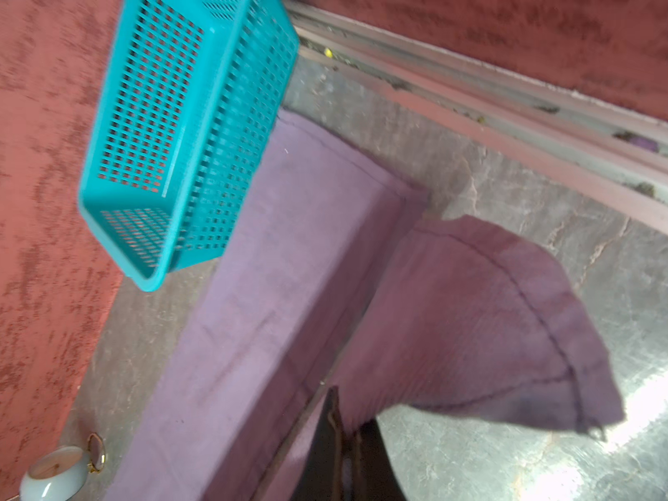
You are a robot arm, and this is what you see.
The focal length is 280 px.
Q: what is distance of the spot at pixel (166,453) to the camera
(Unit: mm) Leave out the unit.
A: 428
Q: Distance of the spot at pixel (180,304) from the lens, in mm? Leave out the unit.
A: 455
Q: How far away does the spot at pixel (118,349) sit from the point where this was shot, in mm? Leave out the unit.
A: 554
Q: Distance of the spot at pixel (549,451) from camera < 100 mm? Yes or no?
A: no
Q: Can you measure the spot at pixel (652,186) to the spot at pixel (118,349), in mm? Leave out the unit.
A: 766
